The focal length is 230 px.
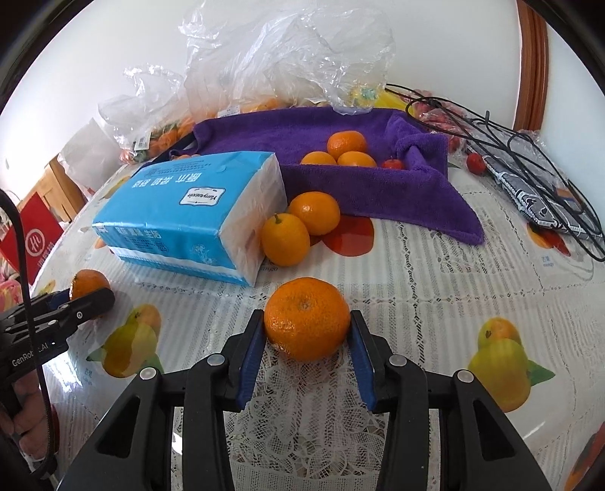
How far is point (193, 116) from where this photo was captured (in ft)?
1.103

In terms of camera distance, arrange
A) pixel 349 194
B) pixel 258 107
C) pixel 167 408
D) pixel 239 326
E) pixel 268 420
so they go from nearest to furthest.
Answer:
pixel 167 408 < pixel 268 420 < pixel 239 326 < pixel 349 194 < pixel 258 107

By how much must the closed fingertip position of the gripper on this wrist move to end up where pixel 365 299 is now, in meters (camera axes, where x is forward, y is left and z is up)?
(0.005, -0.034, 0.011)

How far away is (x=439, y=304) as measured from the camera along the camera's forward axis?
12.5 cm

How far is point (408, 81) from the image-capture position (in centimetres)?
34.5

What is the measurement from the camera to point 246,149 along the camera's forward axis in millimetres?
290

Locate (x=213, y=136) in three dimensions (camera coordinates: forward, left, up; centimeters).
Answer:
(33.7, 16.0, 20.6)

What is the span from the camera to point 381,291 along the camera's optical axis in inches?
5.38

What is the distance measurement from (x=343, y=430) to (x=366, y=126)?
351mm

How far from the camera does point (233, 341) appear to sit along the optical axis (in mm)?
89

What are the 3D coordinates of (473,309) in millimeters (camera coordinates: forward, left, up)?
(118, -106, -34)

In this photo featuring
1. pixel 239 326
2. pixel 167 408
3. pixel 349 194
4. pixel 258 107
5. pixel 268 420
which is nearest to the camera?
pixel 167 408

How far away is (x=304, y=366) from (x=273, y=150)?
0.254m

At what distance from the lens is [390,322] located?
12.3 cm

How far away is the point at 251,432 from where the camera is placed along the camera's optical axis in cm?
8.6

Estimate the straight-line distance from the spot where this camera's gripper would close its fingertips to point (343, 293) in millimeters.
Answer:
27

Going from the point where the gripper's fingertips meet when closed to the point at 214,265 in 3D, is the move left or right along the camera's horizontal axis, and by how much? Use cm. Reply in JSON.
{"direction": "left", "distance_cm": 5.5}

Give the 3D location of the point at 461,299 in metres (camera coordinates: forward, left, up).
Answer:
(0.124, -0.099, -0.027)

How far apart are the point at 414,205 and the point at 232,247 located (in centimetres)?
13.3

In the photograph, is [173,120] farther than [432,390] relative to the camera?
Yes

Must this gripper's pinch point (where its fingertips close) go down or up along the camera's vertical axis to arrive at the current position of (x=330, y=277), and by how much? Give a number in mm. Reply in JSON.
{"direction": "up", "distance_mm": 23}

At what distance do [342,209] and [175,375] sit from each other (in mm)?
159

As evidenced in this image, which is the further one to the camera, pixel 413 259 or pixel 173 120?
pixel 173 120

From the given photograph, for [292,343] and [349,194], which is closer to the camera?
[292,343]

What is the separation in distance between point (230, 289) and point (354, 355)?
0.092 metres

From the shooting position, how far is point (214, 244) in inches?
4.38

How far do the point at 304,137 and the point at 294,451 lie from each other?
0.335 m
